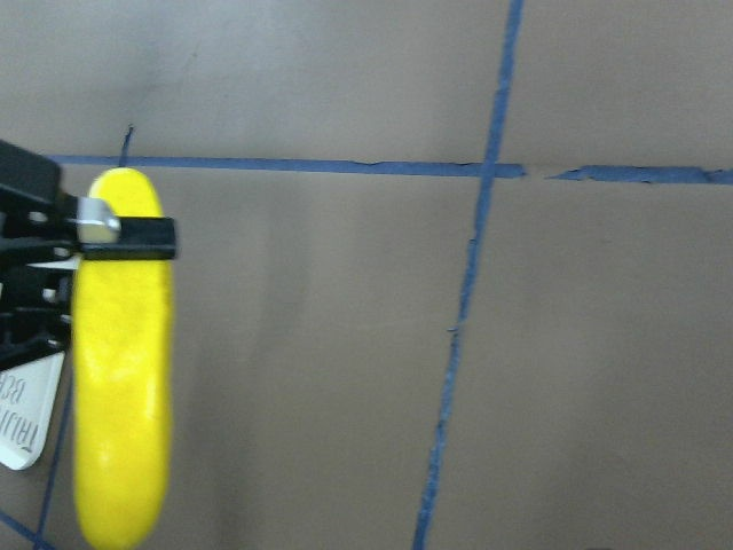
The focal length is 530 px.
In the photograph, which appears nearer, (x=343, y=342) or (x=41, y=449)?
(x=343, y=342)

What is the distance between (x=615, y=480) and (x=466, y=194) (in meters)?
0.200

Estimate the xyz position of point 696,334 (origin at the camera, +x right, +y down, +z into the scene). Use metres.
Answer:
(0.182, 0.034, 0.292)

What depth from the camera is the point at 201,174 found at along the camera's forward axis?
500 mm

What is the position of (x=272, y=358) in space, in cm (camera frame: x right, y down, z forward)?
(-7.8, 6.9, 42.9)

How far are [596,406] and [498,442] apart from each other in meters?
0.064

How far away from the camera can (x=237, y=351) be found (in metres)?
0.448

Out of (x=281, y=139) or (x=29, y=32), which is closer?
(x=281, y=139)

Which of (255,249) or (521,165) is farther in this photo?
(255,249)

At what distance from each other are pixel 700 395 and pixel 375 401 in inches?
7.88

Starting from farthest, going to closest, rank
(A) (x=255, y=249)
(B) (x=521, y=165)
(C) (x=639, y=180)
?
(A) (x=255, y=249) → (B) (x=521, y=165) → (C) (x=639, y=180)

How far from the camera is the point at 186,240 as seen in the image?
1.634ft

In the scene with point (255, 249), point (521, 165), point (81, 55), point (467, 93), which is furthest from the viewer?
point (81, 55)

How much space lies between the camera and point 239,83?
49.3cm

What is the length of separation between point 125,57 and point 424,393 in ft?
1.635

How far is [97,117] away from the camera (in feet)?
1.953

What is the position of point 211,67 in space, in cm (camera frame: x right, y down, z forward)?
(-15.3, -20.1, 51.6)

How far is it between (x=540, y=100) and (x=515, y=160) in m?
0.043

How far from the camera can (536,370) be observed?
330 millimetres

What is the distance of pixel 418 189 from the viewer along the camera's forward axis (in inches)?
15.25

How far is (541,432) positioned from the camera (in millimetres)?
323

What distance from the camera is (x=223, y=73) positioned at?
50.6 cm

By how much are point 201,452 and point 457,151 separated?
32.4 centimetres
